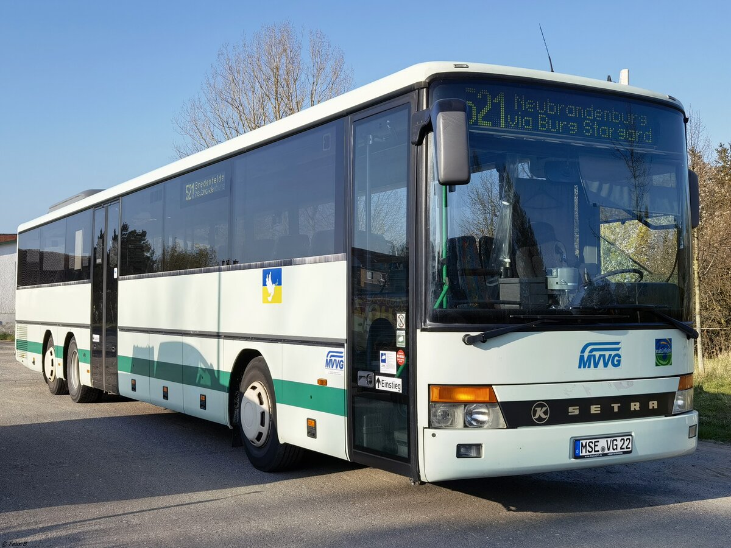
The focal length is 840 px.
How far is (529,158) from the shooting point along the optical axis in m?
6.12

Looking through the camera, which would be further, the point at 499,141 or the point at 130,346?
the point at 130,346

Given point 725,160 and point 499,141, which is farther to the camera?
point 725,160

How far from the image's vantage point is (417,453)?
19.6ft

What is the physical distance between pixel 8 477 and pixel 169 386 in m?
2.76

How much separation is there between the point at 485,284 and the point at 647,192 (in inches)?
64.5

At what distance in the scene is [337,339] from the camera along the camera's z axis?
7031mm

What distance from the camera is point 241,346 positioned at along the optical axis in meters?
8.73

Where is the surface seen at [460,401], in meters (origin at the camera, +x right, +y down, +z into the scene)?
(0.66, 0.89, 5.87)

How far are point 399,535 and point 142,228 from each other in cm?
699

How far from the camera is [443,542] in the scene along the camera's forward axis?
5.74 metres

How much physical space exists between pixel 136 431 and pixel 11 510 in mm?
4200

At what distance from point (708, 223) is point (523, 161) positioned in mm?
11982

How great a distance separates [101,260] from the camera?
1305 centimetres

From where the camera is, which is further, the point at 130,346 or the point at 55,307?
the point at 55,307

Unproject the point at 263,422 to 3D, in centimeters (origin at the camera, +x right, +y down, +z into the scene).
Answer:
(-101, 147, 832)

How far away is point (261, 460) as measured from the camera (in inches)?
328

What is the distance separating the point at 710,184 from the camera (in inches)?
664

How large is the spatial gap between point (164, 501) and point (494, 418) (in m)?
3.00

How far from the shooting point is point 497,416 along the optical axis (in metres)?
5.87

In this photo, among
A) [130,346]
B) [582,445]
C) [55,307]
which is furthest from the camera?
[55,307]

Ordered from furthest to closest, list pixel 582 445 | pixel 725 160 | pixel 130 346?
pixel 725 160 → pixel 130 346 → pixel 582 445

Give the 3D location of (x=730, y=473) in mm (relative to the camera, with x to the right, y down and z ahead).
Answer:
(3562, 1946, 8203)
